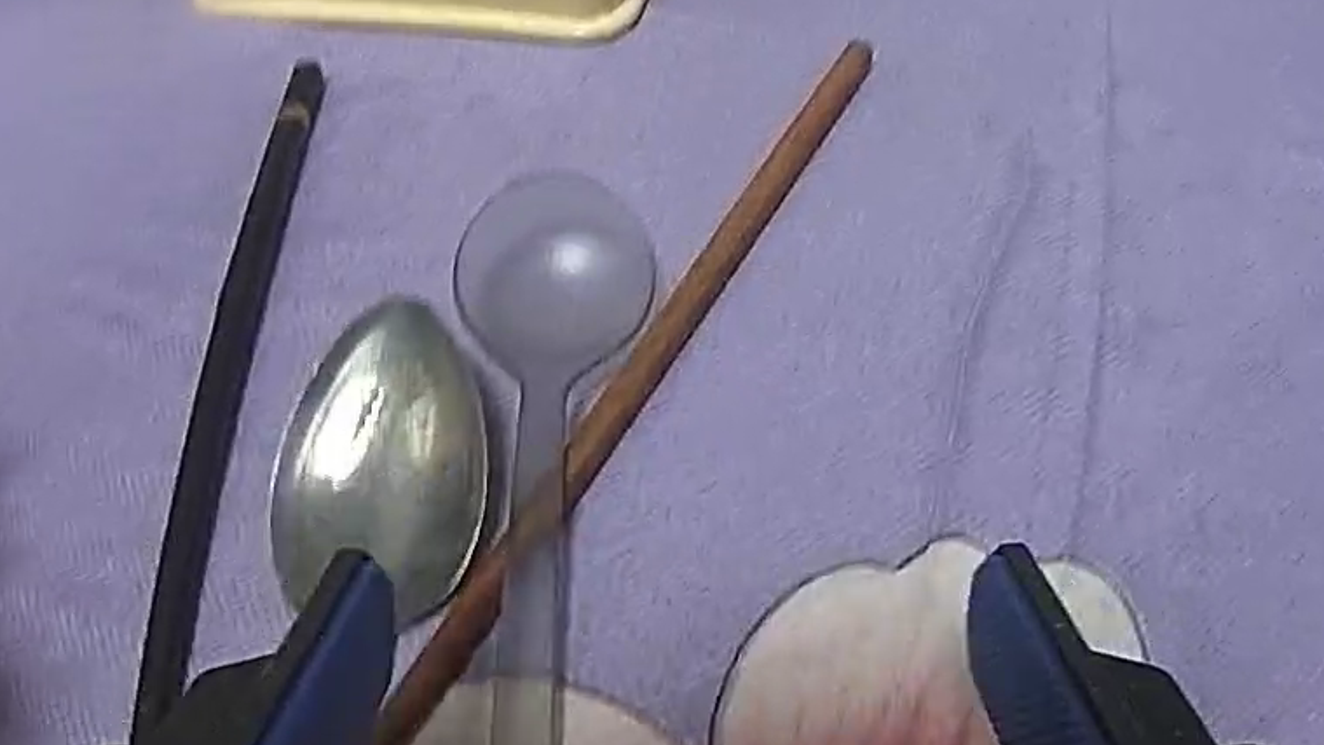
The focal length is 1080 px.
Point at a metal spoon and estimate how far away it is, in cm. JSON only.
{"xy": [382, 463], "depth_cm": 15.1}
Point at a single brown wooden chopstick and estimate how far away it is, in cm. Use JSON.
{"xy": [662, 349], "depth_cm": 18.6}
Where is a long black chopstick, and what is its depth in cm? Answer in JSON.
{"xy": [227, 349], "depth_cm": 18.7}
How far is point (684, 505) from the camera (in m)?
0.168
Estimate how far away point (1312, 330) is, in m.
0.192
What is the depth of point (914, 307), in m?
0.198
